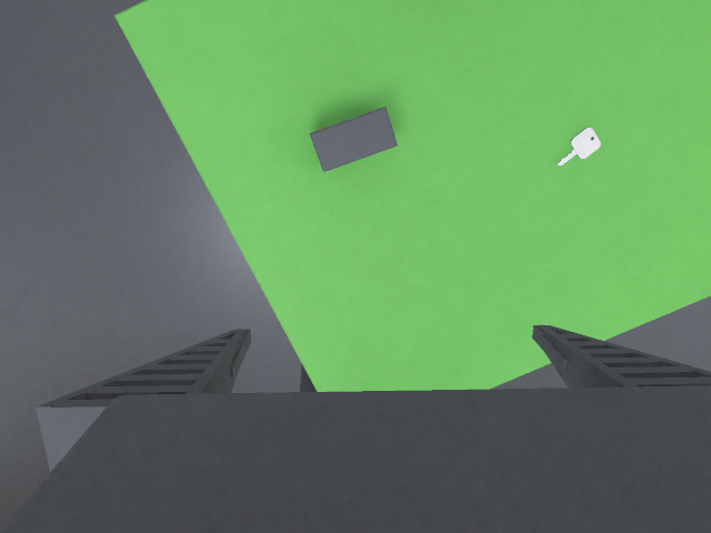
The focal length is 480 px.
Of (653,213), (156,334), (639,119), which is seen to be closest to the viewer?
(639,119)

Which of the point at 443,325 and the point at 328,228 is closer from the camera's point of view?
the point at 328,228

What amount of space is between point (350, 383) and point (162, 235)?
3.453 feet

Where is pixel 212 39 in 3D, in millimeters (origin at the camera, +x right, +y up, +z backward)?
(-133, 212, -444)

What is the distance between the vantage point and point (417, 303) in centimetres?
53.8

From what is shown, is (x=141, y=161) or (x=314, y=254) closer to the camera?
(x=314, y=254)

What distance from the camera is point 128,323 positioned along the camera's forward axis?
1489 mm

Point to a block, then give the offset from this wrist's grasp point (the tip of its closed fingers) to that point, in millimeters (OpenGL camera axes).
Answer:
(353, 139), offset (-15, 142, -262)

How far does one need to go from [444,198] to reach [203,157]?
25.0 centimetres

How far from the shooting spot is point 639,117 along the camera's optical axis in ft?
1.626

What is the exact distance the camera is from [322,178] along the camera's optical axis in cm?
48.9

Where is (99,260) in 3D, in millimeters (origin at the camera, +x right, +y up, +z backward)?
(-766, 18, -1424)

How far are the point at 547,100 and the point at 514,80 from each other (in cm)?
4.0

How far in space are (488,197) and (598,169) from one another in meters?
0.121

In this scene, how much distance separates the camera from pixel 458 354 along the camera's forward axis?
0.561 m

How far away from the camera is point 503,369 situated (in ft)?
1.876

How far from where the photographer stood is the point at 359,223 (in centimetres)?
50.6

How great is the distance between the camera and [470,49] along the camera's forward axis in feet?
1.521

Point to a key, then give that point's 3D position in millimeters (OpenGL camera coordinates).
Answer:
[582,144], at (237, 127, -496)
